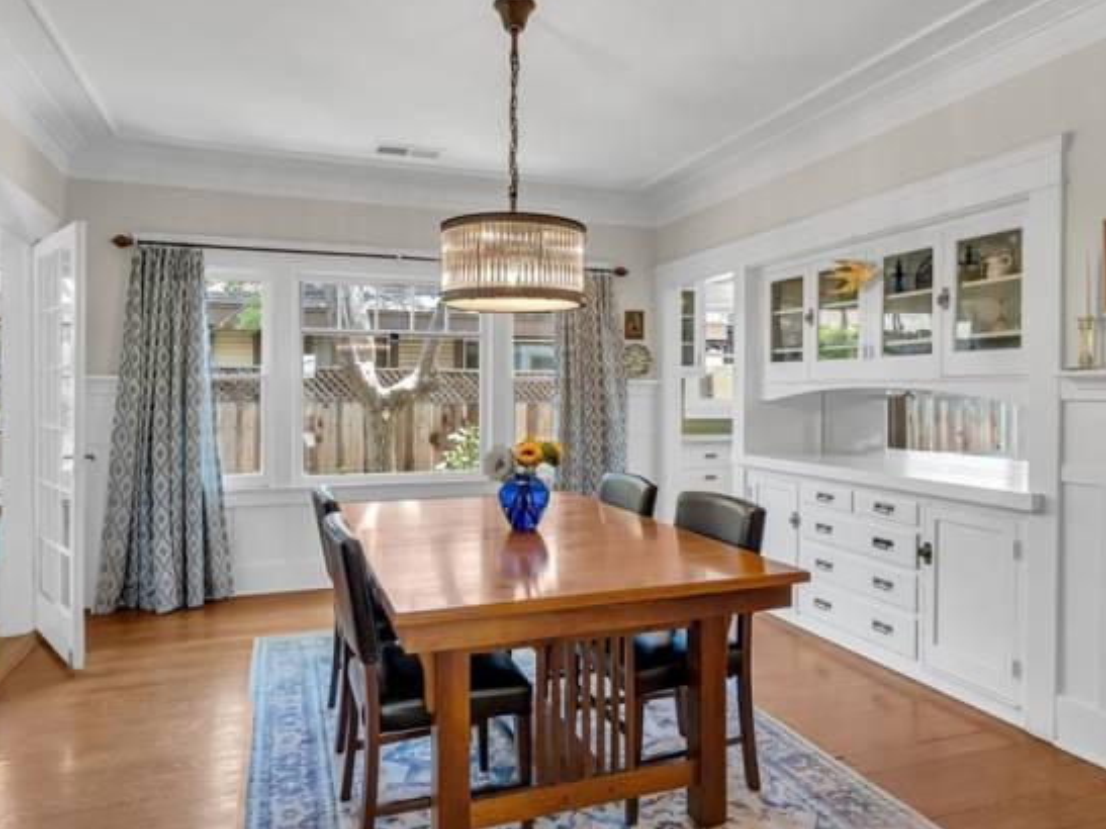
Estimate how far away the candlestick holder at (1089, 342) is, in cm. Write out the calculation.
Opposite edges: (1088, 314), (1088, 369)
Actual size ~ 19.1 cm
Size in the image = 369 - 314 = 55 px
Focal length ~ 780 px
Depth = focal length * actual size / size in the image = 780 * 19.1 / 55 = 270.9 cm
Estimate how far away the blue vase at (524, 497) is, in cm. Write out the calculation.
Opposite edges: (524, 470), (524, 532)
Actual size ~ 21.9 cm
Size in the image = 532 - 470 = 62 px
Depth = focal length * actual size / size in the image = 780 * 21.9 / 62 = 275.5 cm
